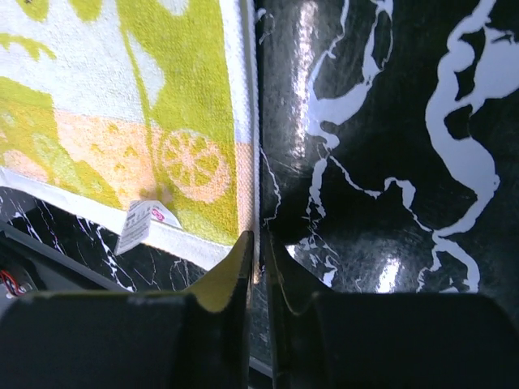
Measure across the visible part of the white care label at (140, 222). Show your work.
Physical span ≈ 2.0 cm
Opposite edges: (132, 203), (146, 237)
Span in the image = sqrt((146 - 132)^2 + (237 - 203)^2) = 37 px
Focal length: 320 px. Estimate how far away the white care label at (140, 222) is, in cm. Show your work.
Distance = focal length * physical span / span in the image = 320 * 2.0 / 37 = 17.3 cm
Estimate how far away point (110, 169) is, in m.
0.17
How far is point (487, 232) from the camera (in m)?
0.10
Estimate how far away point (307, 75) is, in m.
0.10
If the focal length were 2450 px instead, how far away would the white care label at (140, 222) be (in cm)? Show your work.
Distance = focal length * physical span / span in the image = 2450 * 2.0 / 37 = 132.4 cm
